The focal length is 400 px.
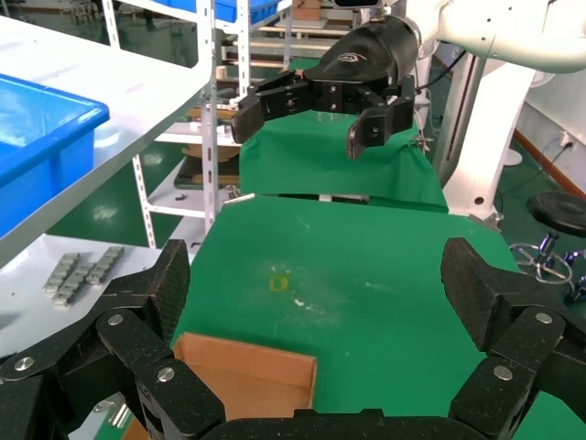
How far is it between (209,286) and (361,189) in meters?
0.95

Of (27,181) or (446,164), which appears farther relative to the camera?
(446,164)

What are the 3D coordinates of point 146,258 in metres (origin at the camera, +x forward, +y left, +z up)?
(0.905, 0.337, -0.087)

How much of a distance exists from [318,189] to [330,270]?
82.4 cm

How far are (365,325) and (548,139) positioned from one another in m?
3.58

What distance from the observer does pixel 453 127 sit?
6.225 ft

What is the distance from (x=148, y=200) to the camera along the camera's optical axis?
1823 millimetres

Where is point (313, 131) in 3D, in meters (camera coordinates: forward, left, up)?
(1.452, -0.074, 0.320)

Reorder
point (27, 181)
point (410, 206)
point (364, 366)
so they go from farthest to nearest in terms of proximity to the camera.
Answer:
1. point (410, 206)
2. point (364, 366)
3. point (27, 181)

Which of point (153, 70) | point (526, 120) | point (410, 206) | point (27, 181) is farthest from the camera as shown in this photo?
point (526, 120)

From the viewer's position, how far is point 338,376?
537 mm

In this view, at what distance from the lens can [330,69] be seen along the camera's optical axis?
0.36 metres

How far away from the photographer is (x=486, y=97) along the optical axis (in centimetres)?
178.2

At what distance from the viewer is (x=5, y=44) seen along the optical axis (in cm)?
66.7

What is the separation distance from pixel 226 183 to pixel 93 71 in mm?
1011

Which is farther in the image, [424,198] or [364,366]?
[424,198]

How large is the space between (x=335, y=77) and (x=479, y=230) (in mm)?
654

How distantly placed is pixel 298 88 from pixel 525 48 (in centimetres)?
38.1

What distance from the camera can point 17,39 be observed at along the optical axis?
691mm

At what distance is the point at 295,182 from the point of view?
59.44 inches

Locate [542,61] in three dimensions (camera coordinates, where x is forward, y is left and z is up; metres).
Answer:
(0.554, -0.345, 0.219)

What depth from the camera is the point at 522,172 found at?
11.035 ft

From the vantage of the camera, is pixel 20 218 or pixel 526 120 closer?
pixel 20 218
